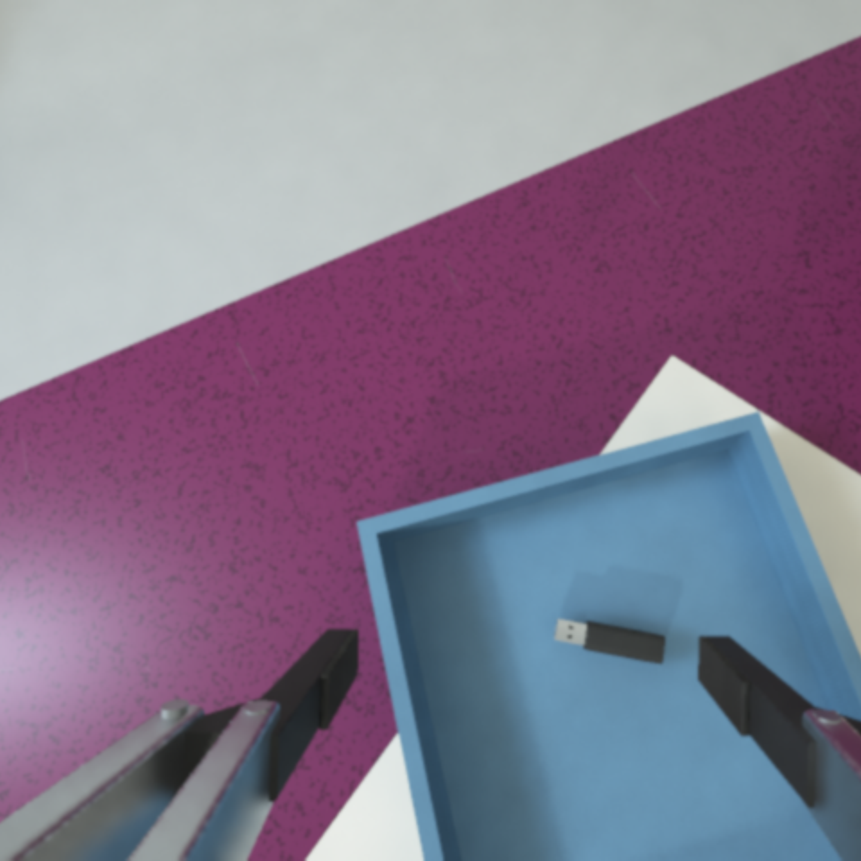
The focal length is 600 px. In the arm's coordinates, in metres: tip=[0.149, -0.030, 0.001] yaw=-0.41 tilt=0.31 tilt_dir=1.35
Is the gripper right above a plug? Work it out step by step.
Plug: at (612, 639)
Where the gripper would land: (529, 638)
Offset right in the image: about 0.032 m
Offset up in the image: about 0.001 m
Image right, in the arm's axes = (cos(yaw), sin(yaw)) = (cos(-0.41), sin(-0.41)) = (0.917, -0.399)
Image up, in the arm's axes = (-sin(yaw), cos(yaw)) = (0.399, 0.917)
Move = offset right * image right + offset up * image up = 0.032 * (0.917, -0.399) + 0.001 * (0.399, 0.917) = (0.030, -0.012) m
Goal = tip + move = (0.149, -0.030) + (0.030, -0.012) = (0.179, -0.042) m
Length of the move = sqrt(0.030^2 + (-0.012)^2) = 0.032 m
Lined up (within 0.02 m)? 0.032 >= 0.02, so no
